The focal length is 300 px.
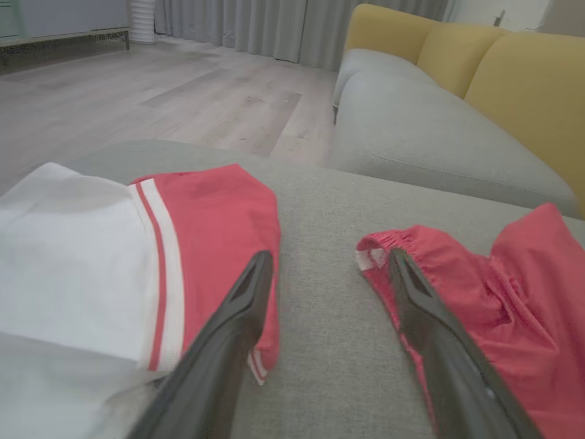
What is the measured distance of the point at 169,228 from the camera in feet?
0.673

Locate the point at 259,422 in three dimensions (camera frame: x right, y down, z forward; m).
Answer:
(-0.018, 0.110, 0.158)

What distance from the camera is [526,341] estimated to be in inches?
6.74

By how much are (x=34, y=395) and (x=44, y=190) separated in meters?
0.115

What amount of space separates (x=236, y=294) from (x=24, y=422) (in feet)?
0.465

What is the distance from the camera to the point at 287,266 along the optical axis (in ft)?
0.810

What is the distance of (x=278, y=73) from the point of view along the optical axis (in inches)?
110.71

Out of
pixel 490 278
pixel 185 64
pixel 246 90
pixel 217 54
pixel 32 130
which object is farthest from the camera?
pixel 217 54

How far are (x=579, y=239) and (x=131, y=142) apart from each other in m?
0.633

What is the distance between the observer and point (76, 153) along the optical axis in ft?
3.677

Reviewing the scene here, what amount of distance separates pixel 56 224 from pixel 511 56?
151.6 cm

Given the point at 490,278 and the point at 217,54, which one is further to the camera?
the point at 217,54

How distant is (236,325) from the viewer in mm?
76

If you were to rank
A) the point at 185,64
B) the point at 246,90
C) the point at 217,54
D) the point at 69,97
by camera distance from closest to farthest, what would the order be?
the point at 69,97 < the point at 246,90 < the point at 185,64 < the point at 217,54

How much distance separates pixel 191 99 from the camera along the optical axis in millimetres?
1797

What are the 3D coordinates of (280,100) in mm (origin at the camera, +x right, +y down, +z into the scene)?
(-80, -801, 2068)

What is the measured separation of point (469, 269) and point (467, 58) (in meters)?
1.701

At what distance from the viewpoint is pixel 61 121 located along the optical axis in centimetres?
132.2

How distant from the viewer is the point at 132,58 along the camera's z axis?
2385 mm

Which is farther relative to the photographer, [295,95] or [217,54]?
[217,54]

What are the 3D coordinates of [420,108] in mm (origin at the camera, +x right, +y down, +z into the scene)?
(401, -350, 904)

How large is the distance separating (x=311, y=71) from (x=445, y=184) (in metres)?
2.947

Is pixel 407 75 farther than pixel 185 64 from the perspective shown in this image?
No
